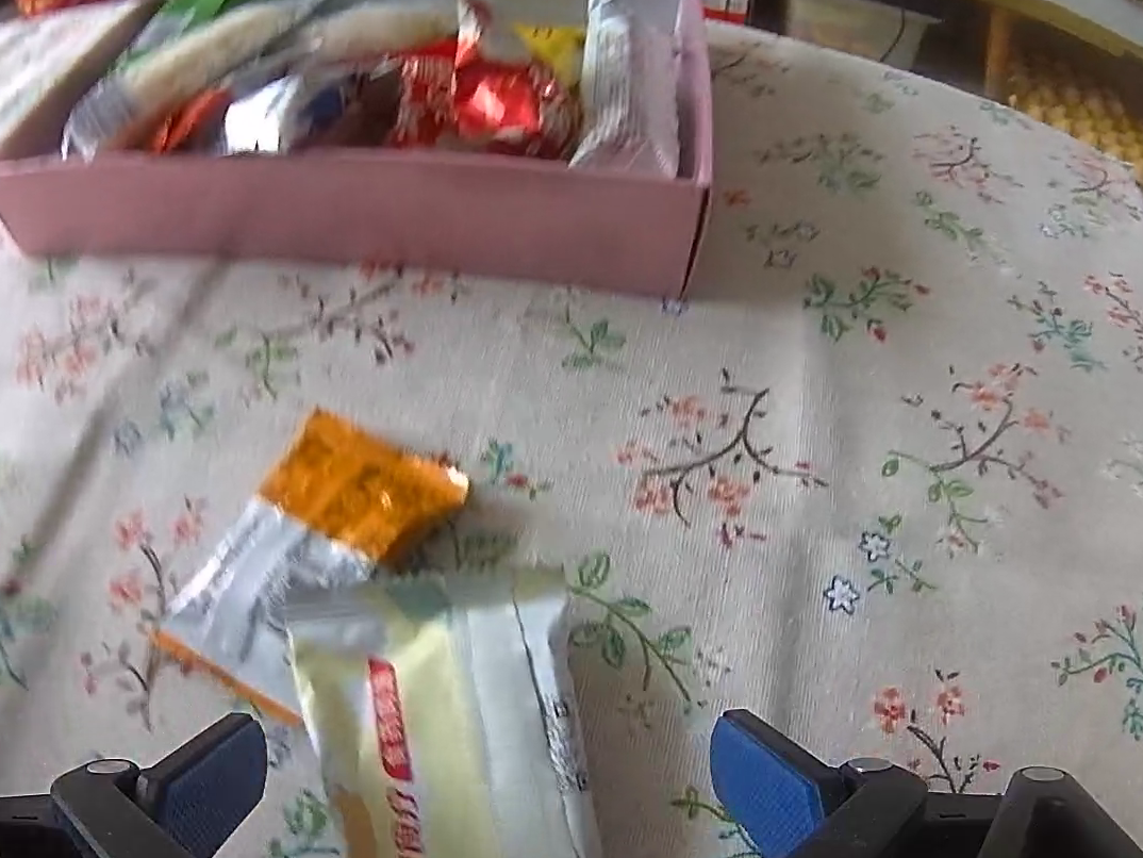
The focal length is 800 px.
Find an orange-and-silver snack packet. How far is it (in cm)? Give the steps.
Location: (343, 505)
Opposite edges: (224, 682), (395, 447)
Span in the image = sqrt((395 - 224)^2 + (682 - 447)^2) = 291 px
True span ≈ 7.1 cm
Depth = focal length * true span / span in the image = 800 * 7.1 / 291 = 19.5 cm
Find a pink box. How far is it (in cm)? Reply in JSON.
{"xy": [497, 216], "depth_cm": 21.7}
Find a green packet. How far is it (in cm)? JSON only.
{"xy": [196, 5], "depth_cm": 27.1}
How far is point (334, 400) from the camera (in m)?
0.217
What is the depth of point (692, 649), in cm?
17.8
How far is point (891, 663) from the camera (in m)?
0.173
